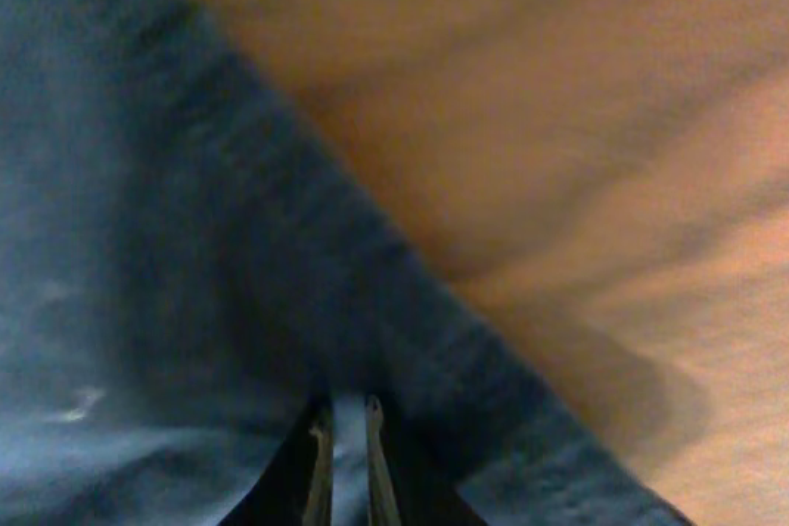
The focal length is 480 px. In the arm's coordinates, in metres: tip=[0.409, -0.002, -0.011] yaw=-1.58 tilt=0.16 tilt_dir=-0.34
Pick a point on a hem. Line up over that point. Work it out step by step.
Hem: at (376, 277)
Going straight down, the gripper lands at: (348, 434)
Offset right in the image ~ 0.005 m
Offset up in the image ~ 0.033 m
Image right, in the arm's axes = (cos(yaw), sin(yaw)) = (cos(-1.58), sin(-1.58)) = (-0.009, -1.000)
Image up, in the arm's axes = (-sin(yaw), cos(yaw)) = (1.000, -0.009)
Move = offset right * image right + offset up * image up = 0.005 * (-0.009, -1.000) + 0.033 * (1.000, -0.009) = (0.033, -0.005) m
Goal = tip + move = (0.409, -0.002) + (0.033, -0.005) = (0.442, -0.007) m
Length of the move = sqrt(0.033**2 + (-0.005)**2) = 0.033 m
Already lined up (within 0.02 m)? 0.033 >= 0.02, so no
